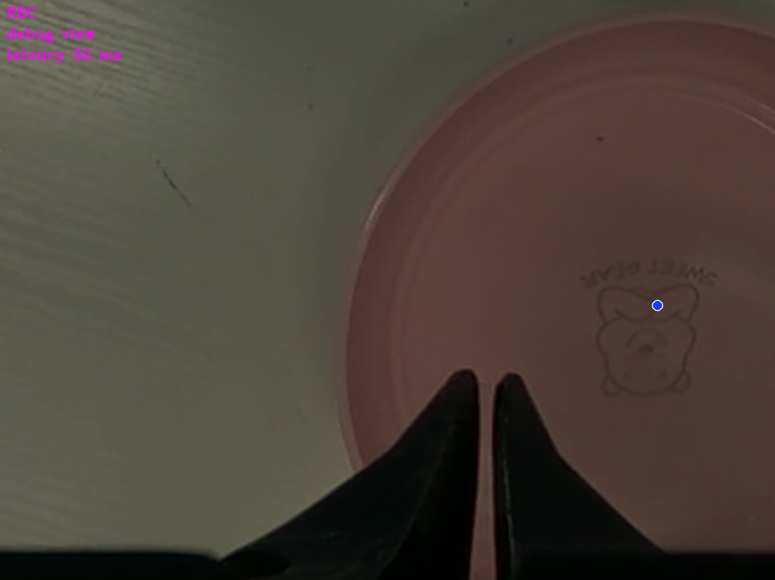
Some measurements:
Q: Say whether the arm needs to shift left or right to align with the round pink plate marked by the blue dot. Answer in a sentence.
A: With the gripper as reference, the round pink plate marked by the blue dot sits to the right.
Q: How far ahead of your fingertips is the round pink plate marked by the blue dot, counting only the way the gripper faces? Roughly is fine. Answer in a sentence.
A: The remaining forward travel before the fingers are even with the round pink plate marked by the blue dot is 10 centimetres.
